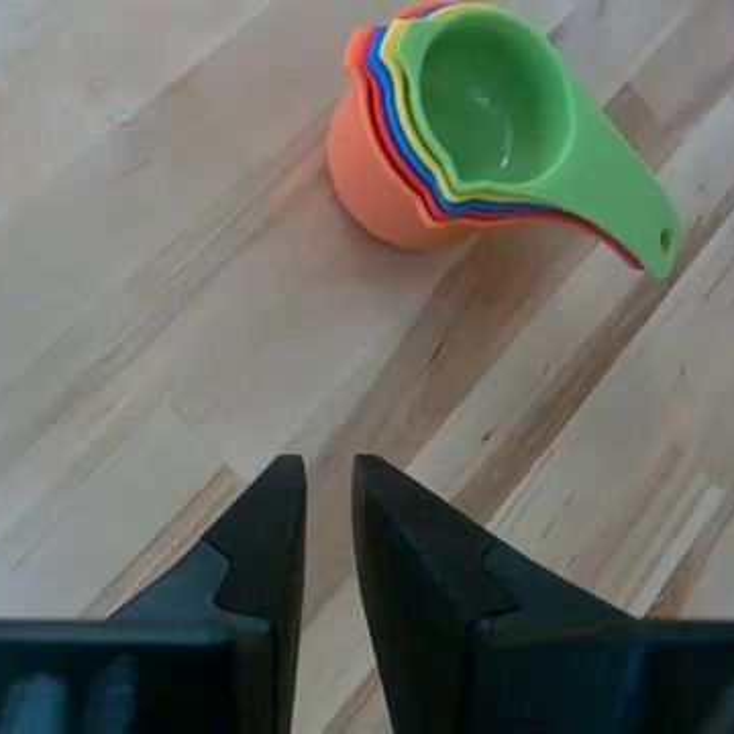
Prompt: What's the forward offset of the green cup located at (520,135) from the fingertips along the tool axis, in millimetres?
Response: about 166mm

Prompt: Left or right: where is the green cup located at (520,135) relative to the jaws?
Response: right

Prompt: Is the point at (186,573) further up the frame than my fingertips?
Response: no

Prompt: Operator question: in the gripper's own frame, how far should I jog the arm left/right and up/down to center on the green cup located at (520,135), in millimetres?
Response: right by 82mm, up by 55mm

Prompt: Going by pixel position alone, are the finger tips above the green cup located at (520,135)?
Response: no

